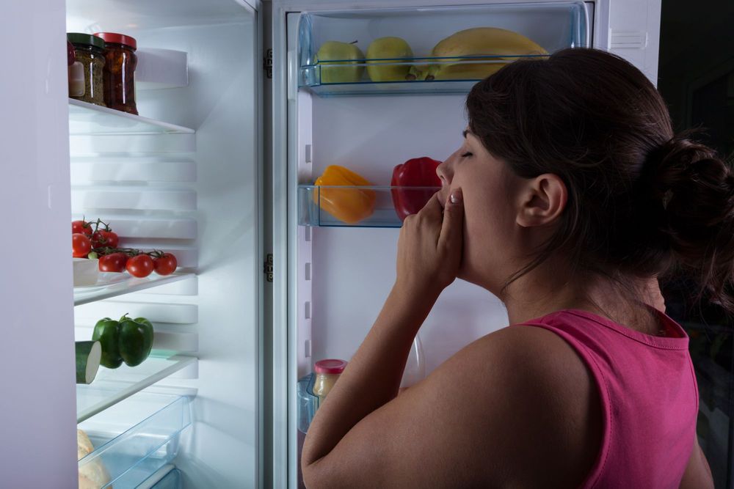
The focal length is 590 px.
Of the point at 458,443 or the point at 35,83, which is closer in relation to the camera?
the point at 458,443

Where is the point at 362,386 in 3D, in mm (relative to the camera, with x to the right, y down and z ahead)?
(-6, 203, 840)

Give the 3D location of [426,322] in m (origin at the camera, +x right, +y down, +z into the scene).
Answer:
(0.14, 0.19, 1.43)

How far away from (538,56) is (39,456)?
110cm

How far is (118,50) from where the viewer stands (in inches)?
51.8

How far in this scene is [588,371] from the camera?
23.1 inches

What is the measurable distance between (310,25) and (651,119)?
883mm

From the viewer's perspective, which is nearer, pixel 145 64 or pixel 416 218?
pixel 416 218

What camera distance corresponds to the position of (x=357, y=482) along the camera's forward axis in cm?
71

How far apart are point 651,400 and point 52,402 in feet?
2.51

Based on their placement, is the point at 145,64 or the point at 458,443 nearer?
the point at 458,443

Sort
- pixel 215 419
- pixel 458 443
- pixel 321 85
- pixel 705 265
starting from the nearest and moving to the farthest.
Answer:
pixel 458 443, pixel 705 265, pixel 321 85, pixel 215 419

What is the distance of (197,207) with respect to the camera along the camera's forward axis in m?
1.53

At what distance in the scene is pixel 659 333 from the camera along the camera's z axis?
74cm

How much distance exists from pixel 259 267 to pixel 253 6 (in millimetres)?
627

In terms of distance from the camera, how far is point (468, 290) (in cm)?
140

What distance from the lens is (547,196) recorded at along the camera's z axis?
2.28ft

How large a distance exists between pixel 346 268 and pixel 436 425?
0.85 m

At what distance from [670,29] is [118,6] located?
129cm

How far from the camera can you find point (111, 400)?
3.96 ft

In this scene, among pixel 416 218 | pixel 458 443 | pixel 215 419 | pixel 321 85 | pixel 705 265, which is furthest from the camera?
pixel 215 419

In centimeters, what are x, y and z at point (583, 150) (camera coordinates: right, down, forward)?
(24, -11, 67)

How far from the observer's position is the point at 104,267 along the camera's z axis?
1439mm
